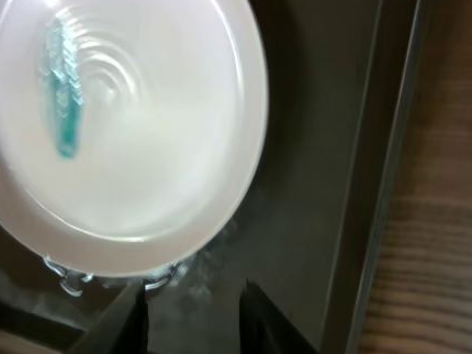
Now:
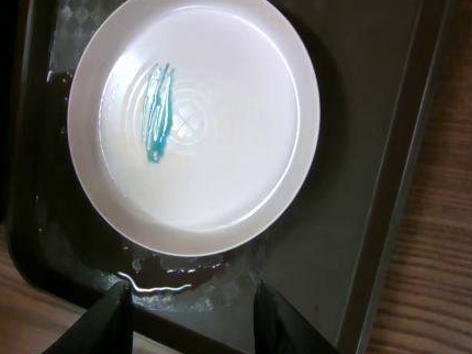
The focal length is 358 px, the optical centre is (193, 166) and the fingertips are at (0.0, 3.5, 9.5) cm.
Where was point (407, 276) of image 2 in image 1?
[399, 272]
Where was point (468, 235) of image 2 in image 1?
out of view
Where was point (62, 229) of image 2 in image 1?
out of view
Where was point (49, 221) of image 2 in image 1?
out of view
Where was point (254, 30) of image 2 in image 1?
out of view
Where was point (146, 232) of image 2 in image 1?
[74, 248]
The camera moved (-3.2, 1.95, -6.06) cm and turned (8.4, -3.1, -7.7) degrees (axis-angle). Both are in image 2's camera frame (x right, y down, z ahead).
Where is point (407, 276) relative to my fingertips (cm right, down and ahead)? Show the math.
In image 1: (399, 272)
Lens distortion: small
Corrected for the turn = (399, 272) rotated by (-8.4, 3.1, 7.7) degrees = (418, 368)
Disparity in y = 368 - 276 = 92 px
Pixels from centre = 368 - 166 = 202 px
Depth = (focal length · move down - pixels from centre · move ahead) / disparity = (358 · 1.95 - 202 · (-6.06)) / 92 = (698.1 - (-1224.12)) / 92 = 1922.22 / 92 = 20.9 cm
Right of the camera ≈ 12.7 cm
Down from the camera ≈ 6.5 cm
Offset = (right, down, depth) - fingertips = (12.7, 6.5, 20.9) - (0.0, 3.5, 9.5) = (12.7, 3.0, 11.4) cm
Between the fingers? no
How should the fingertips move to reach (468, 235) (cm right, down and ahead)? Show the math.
In image 1: out of view, so can't triangulate
Estimated depth ≈ 19.6 cm
Right of the camera ≈ 15.3 cm
Down from the camera ≈ 3.8 cm
Offset = (right, down, depth) - fingertips = (15.3, 3.8, 19.6) - (0.0, 3.5, 9.5) = (15.3, 0.3, 10.1) cm
Between the fingers? no
